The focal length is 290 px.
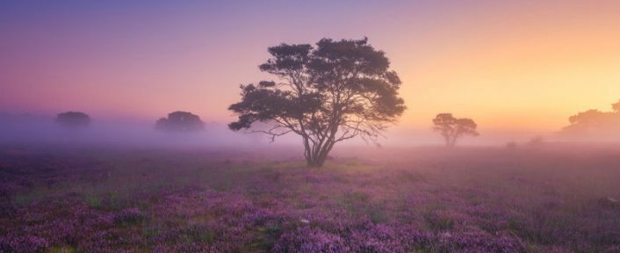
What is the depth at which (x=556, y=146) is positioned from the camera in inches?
2162

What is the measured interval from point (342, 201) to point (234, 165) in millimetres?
19009

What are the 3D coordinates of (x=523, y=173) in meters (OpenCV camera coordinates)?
(15.80, 3.47, 21.94)

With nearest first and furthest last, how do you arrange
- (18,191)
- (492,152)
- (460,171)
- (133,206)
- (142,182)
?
(133,206)
(18,191)
(142,182)
(460,171)
(492,152)

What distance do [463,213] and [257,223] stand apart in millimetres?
6901

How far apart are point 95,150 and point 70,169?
114ft

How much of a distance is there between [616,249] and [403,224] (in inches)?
177

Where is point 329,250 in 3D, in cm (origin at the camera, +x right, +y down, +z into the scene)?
(38, 245, 573)

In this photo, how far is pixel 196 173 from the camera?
22622 mm

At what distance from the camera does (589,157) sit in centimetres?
2997

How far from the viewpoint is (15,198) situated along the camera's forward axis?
1183 cm

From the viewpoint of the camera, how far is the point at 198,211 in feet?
31.7

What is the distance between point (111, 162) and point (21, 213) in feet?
79.6

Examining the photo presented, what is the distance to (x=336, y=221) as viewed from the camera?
808cm

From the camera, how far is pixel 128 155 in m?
44.0

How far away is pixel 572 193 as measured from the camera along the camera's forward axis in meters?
14.0

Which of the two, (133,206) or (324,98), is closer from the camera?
(133,206)

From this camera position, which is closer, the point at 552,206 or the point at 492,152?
the point at 552,206

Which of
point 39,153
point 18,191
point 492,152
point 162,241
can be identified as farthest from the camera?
point 492,152

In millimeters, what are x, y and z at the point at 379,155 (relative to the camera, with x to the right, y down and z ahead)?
(12496, 5263, 52578)

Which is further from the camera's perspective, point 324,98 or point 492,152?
point 492,152

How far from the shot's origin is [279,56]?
2420 cm

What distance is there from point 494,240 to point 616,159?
1182 inches
